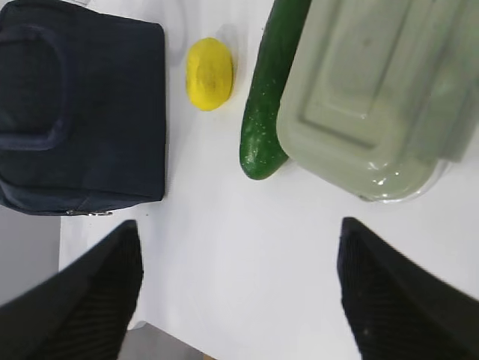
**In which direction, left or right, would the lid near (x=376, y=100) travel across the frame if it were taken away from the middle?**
Right

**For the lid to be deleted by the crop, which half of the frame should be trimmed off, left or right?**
Right

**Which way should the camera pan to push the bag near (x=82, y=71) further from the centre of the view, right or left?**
Right

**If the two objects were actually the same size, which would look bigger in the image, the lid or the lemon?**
The lid

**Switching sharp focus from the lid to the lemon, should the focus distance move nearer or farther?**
Farther

